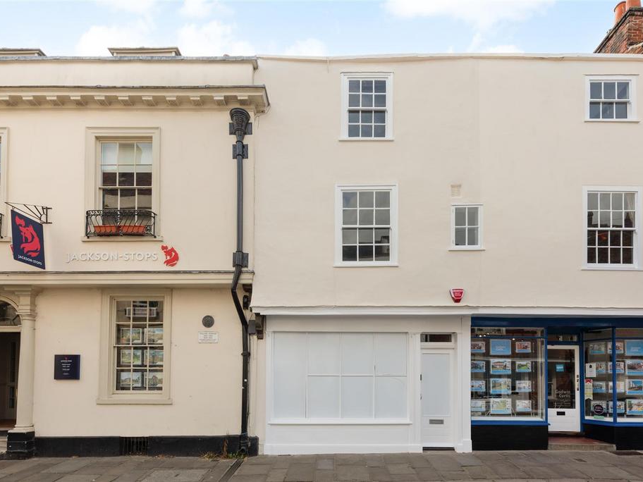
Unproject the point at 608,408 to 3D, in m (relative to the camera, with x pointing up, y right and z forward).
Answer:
(-3.41, 5.85, 11.47)

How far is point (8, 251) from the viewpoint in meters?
11.0

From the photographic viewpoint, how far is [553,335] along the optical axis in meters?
12.4

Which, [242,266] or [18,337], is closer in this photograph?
[242,266]

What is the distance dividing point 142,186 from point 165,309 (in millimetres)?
2463

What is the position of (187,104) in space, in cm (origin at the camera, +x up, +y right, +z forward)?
(267, -263, 1119)

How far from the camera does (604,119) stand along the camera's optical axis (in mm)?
11149

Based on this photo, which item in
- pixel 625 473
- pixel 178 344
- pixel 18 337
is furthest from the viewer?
pixel 18 337

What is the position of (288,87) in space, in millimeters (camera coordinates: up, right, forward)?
(3064, -665, 11337)

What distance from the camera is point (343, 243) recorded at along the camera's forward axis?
1115 centimetres

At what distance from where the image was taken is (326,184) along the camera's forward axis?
1116cm

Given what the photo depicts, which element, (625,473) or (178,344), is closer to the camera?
(625,473)

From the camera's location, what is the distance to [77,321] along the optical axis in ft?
36.9

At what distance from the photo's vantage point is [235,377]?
11.0 metres

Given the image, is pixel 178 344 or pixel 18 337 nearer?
pixel 178 344

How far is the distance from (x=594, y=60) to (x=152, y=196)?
9.10 m

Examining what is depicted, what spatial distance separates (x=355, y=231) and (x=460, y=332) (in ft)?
9.35

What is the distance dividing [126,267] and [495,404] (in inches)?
306

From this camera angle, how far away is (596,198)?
11.1 metres

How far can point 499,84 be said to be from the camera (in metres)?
11.1

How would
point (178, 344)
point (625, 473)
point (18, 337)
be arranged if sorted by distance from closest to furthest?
point (625, 473)
point (178, 344)
point (18, 337)

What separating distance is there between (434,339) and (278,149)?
4.89m

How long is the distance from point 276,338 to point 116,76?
6.09 meters
